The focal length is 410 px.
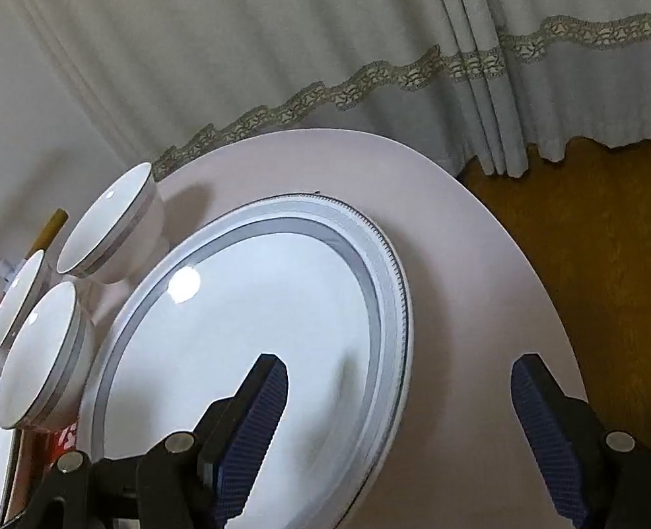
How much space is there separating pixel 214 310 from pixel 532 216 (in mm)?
998

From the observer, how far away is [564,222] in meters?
0.922

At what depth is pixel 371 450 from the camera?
0.110 meters

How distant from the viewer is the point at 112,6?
0.955 meters

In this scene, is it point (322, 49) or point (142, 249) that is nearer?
point (142, 249)

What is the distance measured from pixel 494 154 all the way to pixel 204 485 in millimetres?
1133

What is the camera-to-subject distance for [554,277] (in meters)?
0.855

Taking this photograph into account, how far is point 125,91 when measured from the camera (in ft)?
3.955

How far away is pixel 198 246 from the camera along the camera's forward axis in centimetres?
23.0

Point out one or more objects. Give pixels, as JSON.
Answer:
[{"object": "grey band", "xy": [368, 304]}]

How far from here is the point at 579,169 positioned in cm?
98.9

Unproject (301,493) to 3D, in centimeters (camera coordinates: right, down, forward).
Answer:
(-1.1, 8.0, 12.8)

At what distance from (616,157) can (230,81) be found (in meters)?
1.169

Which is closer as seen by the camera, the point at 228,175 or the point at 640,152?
the point at 228,175

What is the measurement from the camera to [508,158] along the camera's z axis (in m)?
1.011

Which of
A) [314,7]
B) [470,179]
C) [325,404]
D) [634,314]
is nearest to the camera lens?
[325,404]

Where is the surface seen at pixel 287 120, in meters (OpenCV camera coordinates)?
(-0.126, -0.436, 1.195)

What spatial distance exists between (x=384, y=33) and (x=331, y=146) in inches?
30.56
